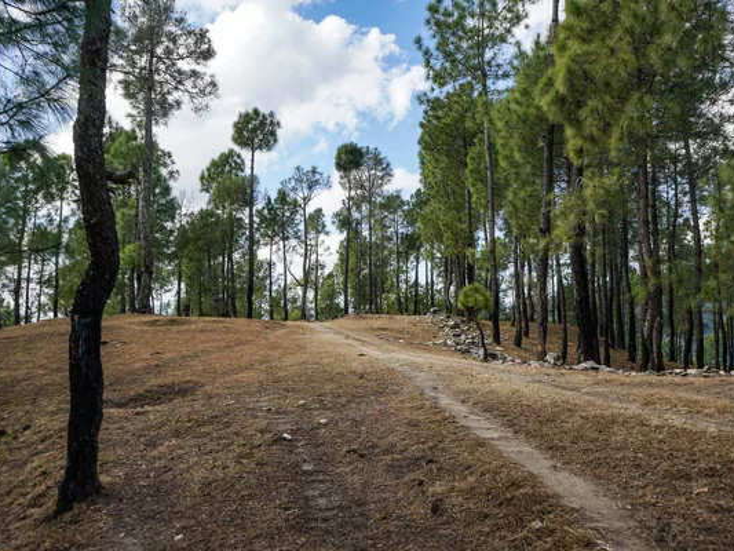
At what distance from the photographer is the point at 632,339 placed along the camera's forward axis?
1944 cm

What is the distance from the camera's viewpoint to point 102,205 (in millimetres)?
4377

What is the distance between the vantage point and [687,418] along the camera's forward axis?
15.9 ft

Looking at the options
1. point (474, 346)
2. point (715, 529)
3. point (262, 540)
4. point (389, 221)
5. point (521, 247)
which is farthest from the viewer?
point (389, 221)

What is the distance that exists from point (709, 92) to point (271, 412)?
10.5 metres

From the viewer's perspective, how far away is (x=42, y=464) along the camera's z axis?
17.5 ft

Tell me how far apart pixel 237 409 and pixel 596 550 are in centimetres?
514

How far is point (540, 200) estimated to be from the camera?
629 inches

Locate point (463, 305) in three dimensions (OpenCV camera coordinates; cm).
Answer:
(311, 95, 1393)

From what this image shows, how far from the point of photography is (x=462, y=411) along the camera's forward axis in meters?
5.92

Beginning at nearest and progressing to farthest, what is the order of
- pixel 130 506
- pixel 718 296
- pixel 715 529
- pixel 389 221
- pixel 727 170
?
pixel 715 529 < pixel 130 506 < pixel 727 170 < pixel 718 296 < pixel 389 221

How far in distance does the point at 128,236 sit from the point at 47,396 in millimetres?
23916

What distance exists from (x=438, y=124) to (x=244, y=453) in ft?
64.0

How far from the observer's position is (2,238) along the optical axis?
6179 millimetres

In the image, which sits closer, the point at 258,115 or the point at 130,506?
the point at 130,506

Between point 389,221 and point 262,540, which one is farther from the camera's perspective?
point 389,221

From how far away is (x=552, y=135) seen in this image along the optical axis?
13.4 meters

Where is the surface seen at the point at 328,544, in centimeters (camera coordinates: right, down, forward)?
(-29, 203, 330)

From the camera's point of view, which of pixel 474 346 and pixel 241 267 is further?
pixel 241 267

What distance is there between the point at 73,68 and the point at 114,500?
409 centimetres

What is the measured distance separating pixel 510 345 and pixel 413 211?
20703 millimetres

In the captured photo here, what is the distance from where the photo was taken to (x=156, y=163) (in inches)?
1195

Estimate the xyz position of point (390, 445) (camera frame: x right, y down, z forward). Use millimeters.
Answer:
(270, 1927, 4939)
